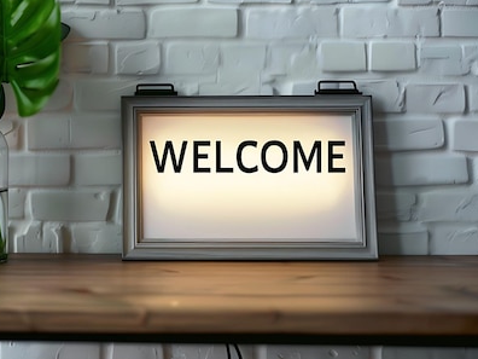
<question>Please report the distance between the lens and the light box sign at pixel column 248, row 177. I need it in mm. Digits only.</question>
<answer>1892</answer>
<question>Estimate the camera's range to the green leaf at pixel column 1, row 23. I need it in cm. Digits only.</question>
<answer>172.1</answer>
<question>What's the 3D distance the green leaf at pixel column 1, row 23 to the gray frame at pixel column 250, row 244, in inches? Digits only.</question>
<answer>20.5</answer>
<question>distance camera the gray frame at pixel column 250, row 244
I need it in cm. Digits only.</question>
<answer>185.3</answer>
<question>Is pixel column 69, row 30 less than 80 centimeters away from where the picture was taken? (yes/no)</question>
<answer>no</answer>
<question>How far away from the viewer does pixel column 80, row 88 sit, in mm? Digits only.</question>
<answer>1948</answer>
